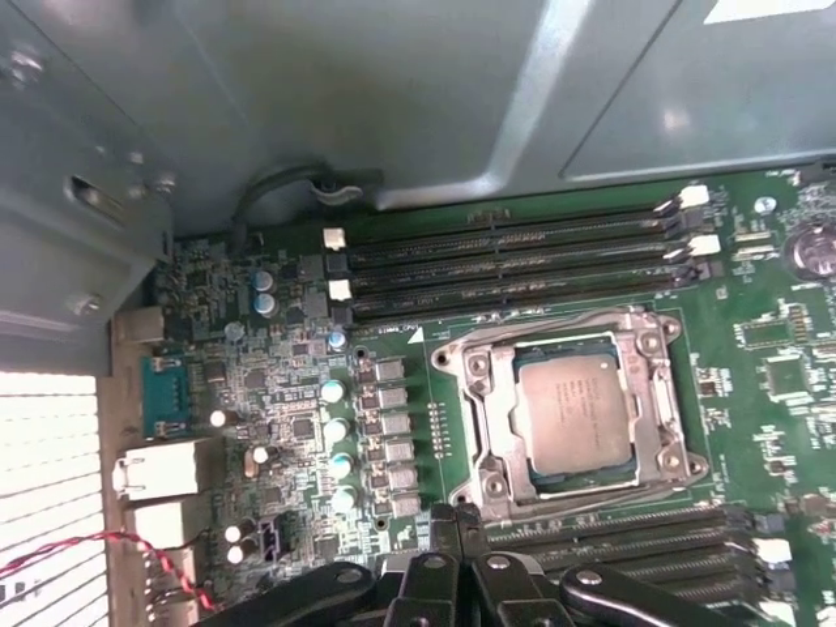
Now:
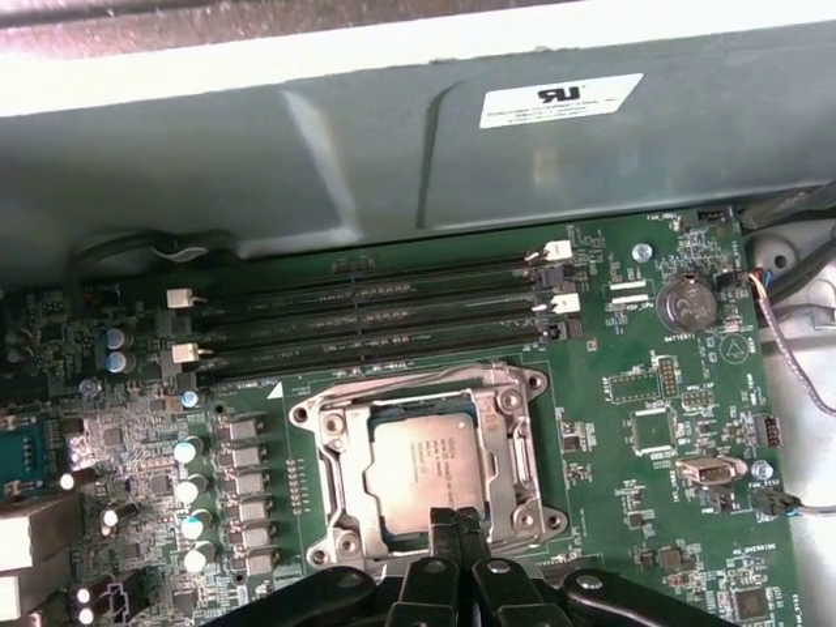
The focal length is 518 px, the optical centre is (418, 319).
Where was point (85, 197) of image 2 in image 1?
[305, 104]
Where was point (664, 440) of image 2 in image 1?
[799, 387]
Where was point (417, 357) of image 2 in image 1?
[553, 303]
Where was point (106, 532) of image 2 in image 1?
[250, 474]
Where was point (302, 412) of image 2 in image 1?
[442, 356]
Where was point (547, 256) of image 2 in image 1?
[682, 204]
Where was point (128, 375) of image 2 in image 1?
[271, 320]
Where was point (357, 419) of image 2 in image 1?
[502, 360]
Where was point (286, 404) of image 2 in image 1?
[427, 348]
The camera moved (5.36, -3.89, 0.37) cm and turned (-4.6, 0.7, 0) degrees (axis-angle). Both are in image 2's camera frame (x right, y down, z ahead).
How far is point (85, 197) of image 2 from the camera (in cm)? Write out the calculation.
Match in image 1: (305, 104)
Lens distortion: small
With the camera's turn undone = (305, 104) rotated by (4.6, -0.7, 0) degrees = (294, 53)
Parallax in x = 294 - 85 = 209 px
Pixels from centre = 294 - 418 = -124 px
Depth = (focal length * move right - pixels from centre * move ahead) / parallax = (518 * 5.36 - (-124) * 0.37) / 209 = (2776.48 - (-45.88)) / 209 = 2822.36 / 209 = 13.5 cm
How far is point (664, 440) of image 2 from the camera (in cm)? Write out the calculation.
Match in image 1: (799, 387)
Lens distortion: small
With the camera's turn undone = (799, 387) rotated by (4.6, -0.7, 0) degrees = (787, 345)
Parallax in x = 787 - 664 = 123 px
Pixels from centre = 787 - 418 = 369 px
Depth = (focal length * move right - pixels from centre * move ahead) / parallax = (518 * 5.36 - 369 * 0.37) / 123 = (2776.48 - 136.53) / 123 = 2639.95 / 123 = 21.5 cm
